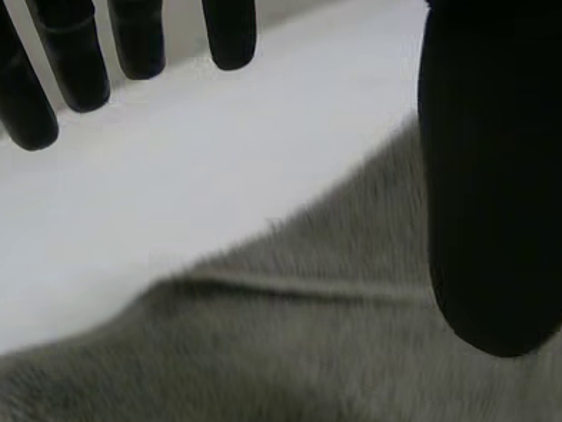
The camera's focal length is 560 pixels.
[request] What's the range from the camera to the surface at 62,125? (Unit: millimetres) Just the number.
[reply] 588
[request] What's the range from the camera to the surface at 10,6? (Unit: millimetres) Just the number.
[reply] 589
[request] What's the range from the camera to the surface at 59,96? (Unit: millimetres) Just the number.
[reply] 635
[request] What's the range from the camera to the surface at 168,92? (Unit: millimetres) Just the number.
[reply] 640
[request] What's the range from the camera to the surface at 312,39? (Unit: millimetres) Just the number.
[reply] 756
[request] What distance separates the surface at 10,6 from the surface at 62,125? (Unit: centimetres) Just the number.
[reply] 13.8
